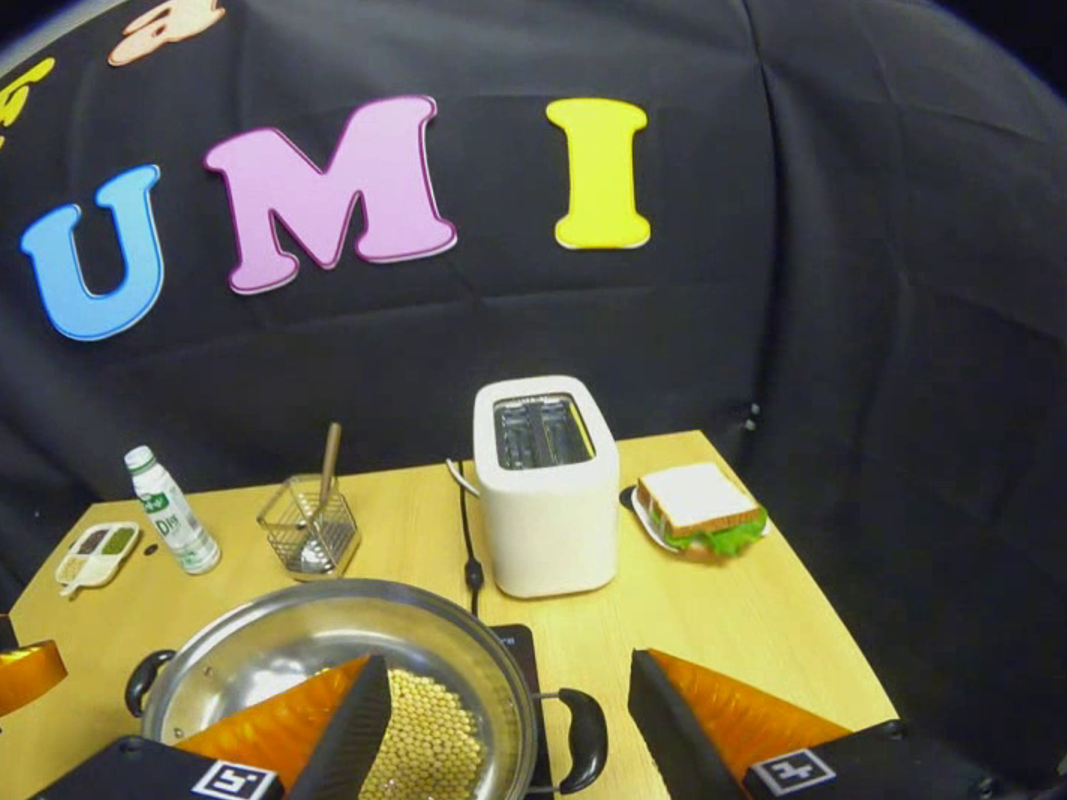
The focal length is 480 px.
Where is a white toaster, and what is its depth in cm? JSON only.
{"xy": [543, 496], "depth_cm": 39.8}
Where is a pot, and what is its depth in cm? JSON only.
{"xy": [274, 646], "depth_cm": 32.2}
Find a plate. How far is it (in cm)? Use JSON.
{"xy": [651, 528], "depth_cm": 53.5}
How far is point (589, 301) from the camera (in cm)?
77.8
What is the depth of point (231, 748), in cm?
7.7
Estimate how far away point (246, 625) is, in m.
0.312
